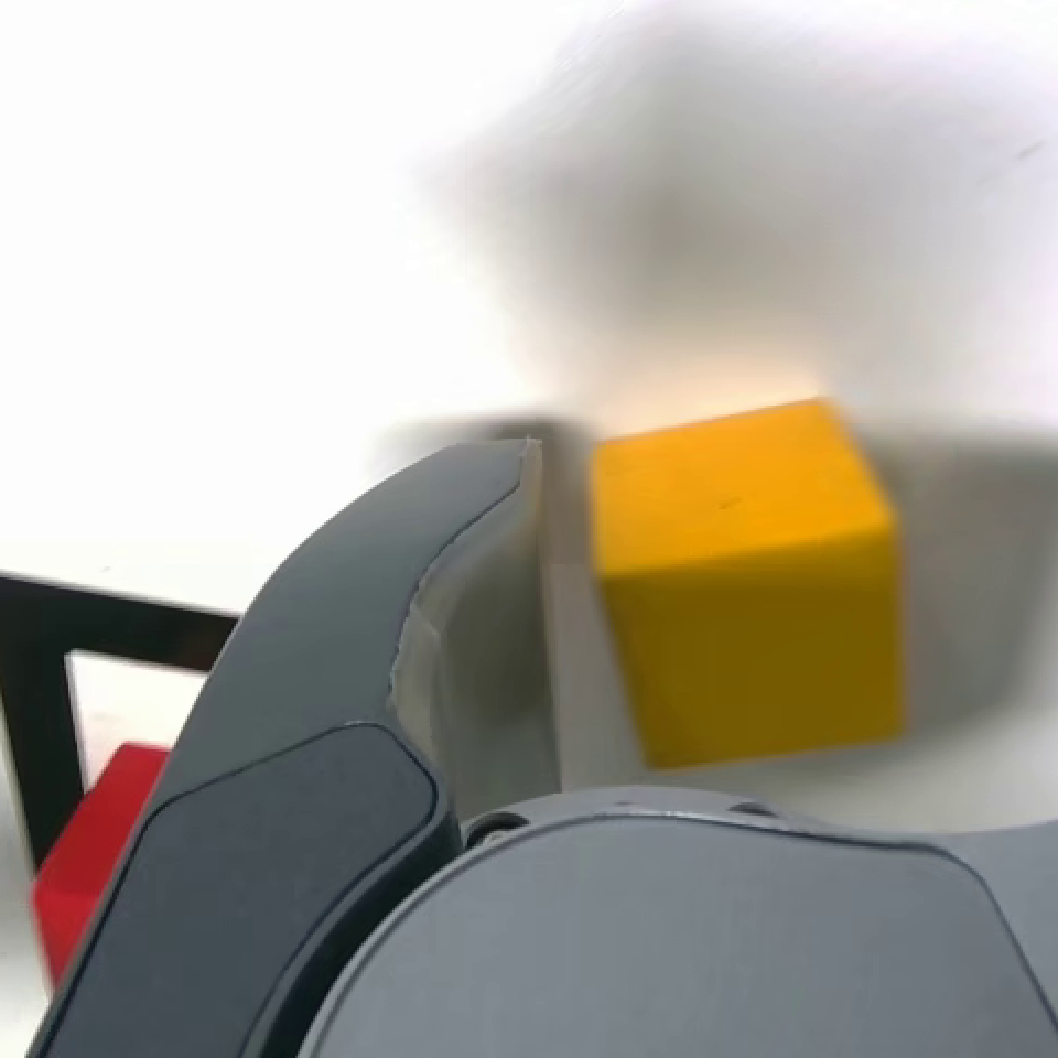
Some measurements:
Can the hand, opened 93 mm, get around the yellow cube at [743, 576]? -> yes
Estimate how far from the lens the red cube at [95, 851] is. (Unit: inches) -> roughly 6.8 in
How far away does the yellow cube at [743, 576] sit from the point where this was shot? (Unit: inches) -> roughly 4.5 in
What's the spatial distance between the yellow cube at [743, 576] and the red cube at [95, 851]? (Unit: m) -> roughly 0.142 m
